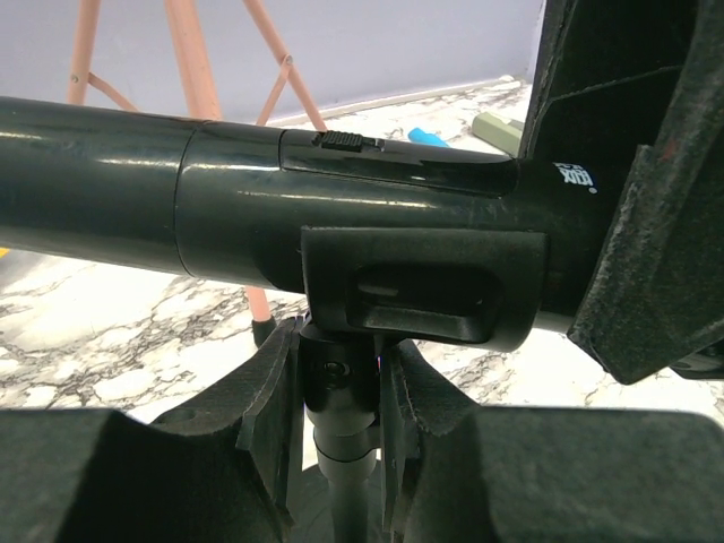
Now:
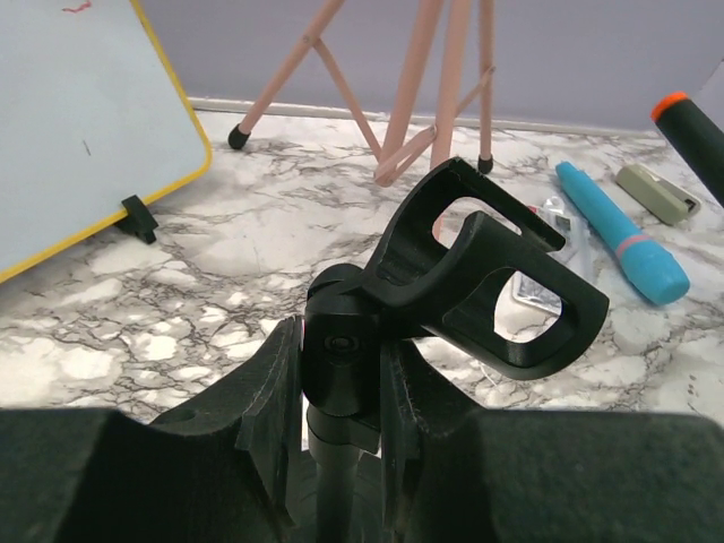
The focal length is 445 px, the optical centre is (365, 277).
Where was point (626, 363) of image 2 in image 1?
hidden
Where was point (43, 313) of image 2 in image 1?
out of view
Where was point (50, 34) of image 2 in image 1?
out of view
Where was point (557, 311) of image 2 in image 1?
hidden
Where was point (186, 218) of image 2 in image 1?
[5, 299]
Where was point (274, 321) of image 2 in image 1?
[111, 383]
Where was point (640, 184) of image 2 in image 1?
[493, 130]
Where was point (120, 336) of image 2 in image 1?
out of view
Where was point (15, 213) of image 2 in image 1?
out of view
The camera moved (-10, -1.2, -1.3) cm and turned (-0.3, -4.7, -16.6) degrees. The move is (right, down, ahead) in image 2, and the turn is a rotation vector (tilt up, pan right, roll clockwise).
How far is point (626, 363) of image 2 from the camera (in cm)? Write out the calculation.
In image 1: hidden, so can't triangulate
Estimated depth ≈ 38.5 cm
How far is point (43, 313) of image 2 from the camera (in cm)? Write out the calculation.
In image 1: out of view, so can't triangulate
Estimated depth ≈ 30.9 cm
